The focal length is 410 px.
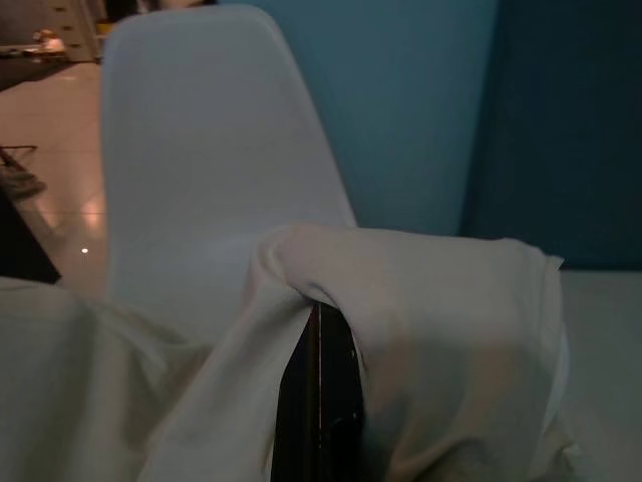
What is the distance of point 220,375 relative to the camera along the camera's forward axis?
108 mm

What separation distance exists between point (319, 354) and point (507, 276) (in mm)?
55

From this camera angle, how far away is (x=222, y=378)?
10.8 centimetres

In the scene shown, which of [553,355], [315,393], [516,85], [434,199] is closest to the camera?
[315,393]

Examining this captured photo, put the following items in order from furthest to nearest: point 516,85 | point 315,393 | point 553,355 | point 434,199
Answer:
1. point 434,199
2. point 516,85
3. point 553,355
4. point 315,393

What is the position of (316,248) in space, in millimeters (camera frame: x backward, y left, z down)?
(-109, 0, 4)

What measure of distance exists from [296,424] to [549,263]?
95 mm

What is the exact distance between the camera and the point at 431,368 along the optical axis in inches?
3.29

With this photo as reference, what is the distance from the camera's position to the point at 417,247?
0.110m

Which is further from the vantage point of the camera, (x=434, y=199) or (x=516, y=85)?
(x=434, y=199)

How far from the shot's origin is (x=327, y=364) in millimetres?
79

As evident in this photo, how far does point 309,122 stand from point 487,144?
25.3 centimetres

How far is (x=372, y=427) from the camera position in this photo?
7.6cm

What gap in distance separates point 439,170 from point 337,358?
0.678 m

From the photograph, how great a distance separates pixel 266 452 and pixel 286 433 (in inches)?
0.79

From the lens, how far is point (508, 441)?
82 millimetres

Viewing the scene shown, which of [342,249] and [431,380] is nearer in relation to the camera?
[431,380]

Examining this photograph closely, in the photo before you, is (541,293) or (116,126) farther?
(116,126)

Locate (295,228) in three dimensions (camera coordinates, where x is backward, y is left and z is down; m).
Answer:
(-0.126, 0.007, -0.002)

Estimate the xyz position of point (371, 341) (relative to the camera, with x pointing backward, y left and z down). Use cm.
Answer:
(-8.4, -1.1, 2.2)

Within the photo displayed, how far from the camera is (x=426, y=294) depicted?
9.6cm

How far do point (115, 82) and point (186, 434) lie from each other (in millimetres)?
590

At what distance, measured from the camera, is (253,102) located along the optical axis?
0.598 meters
